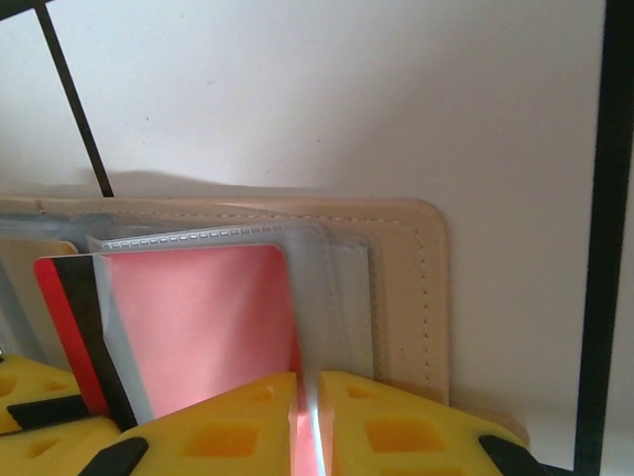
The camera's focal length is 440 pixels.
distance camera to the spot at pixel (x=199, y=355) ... 92 millimeters
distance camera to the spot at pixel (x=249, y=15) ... 68 millimeters
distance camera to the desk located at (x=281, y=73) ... 70 millimeters
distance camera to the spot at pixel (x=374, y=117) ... 67 millimeters
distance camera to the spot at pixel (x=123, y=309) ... 90 millimeters
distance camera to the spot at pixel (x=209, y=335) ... 90 millimeters
